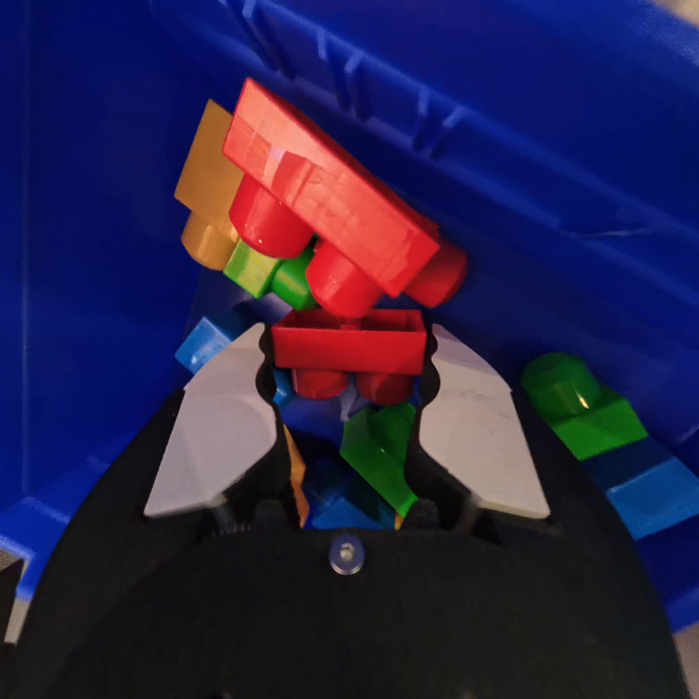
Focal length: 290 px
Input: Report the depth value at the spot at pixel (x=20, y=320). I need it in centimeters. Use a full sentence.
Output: From the lens, the spot at pixel (x=20, y=320) is about 9.7 centimeters away.
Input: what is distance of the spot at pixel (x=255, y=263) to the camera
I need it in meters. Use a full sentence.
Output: Looking through the camera, the spot at pixel (x=255, y=263) is about 0.122 meters away.
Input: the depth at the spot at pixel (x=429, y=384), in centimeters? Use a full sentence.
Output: From where the picture was taken, the spot at pixel (x=429, y=384) is about 9.8 centimeters away.
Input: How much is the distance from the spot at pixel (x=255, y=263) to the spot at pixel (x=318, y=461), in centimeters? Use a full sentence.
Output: The estimated distance from the spot at pixel (x=318, y=461) to the spot at pixel (x=255, y=263) is 11.9 centimeters.
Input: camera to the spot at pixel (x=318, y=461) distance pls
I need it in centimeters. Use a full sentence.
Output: Measured from the camera, the spot at pixel (x=318, y=461) is 17.7 centimeters away.
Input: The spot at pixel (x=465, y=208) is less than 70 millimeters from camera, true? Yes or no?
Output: no
